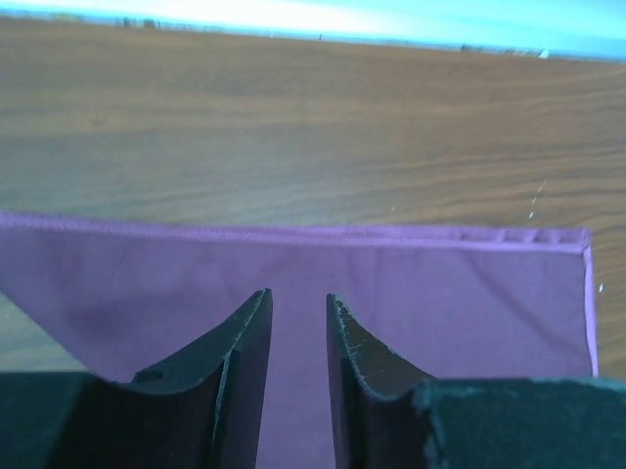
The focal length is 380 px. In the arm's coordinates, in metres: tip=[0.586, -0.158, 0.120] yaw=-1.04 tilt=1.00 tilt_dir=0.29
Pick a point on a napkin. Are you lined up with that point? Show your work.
Napkin: pixel (411, 294)
Going straight down, the gripper lands at: (251, 292)
Gap right in the picture ≈ 0.119 m
Gap up in the picture ≈ -0.003 m
Picture right, in the arm's axes = (cos(yaw), sin(yaw)) = (cos(-1.04), sin(-1.04)) = (0.506, -0.862)
Picture up, in the arm's axes = (-sin(yaw), cos(yaw)) = (0.862, 0.506)
Move = gap right * picture right + gap up * picture up = 0.119 * (0.506, -0.862) + (-0.003) * (0.862, 0.506) = (0.058, -0.104) m
Goal = tip + move = (0.586, -0.158) + (0.058, -0.104) = (0.644, -0.262) m
Distance to move = sqrt(0.058^2 + (-0.104)^2) = 0.119 m
Lined up (within 0.02 m)? 0.119 >= 0.02, so no
